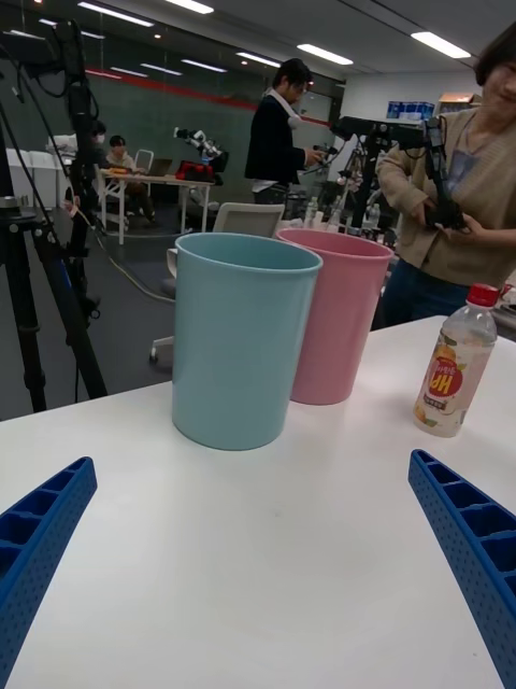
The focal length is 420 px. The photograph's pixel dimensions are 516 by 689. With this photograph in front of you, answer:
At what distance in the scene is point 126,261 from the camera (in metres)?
3.785

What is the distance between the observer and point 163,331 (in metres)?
2.732

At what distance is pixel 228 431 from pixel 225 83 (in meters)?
6.055

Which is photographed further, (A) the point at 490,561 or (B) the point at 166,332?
(B) the point at 166,332

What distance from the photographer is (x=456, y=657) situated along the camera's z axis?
0.995ft

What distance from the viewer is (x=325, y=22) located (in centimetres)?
463.1

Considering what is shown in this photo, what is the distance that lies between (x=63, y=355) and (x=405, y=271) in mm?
1679

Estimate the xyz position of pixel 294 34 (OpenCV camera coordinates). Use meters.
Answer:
(0.448, -3.715, 4.991)

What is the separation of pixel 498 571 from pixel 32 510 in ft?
0.413

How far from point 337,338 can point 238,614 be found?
1.089 feet

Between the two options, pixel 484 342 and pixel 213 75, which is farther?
pixel 213 75

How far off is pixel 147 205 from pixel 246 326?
4812 mm

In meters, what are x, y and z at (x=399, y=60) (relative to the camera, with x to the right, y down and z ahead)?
(1.800, -3.597, 5.268)

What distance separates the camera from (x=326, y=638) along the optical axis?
0.299 metres

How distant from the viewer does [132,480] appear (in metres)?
0.406

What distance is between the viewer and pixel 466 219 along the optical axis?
3.797ft

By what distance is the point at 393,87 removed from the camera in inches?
220.36

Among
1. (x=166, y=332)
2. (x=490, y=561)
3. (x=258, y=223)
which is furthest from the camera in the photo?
(x=166, y=332)

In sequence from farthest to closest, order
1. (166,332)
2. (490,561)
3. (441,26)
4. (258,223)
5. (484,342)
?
1. (441,26)
2. (166,332)
3. (258,223)
4. (484,342)
5. (490,561)

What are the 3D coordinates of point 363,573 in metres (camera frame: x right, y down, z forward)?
(0.090, 0.190, 0.353)

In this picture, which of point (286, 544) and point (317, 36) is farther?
point (317, 36)

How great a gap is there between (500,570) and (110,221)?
4891 millimetres

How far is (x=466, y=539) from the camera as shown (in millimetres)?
113
